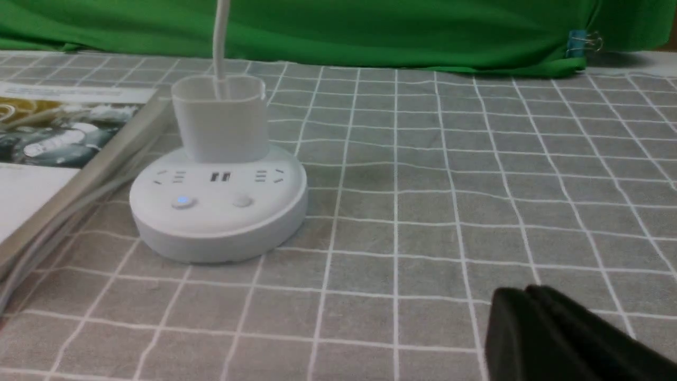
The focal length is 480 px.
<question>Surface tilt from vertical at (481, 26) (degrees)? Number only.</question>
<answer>1</answer>
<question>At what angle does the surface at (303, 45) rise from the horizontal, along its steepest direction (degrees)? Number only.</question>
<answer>63</answer>
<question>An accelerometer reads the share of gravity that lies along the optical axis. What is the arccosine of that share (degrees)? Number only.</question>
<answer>54</answer>
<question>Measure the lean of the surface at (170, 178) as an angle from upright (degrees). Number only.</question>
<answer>89</answer>
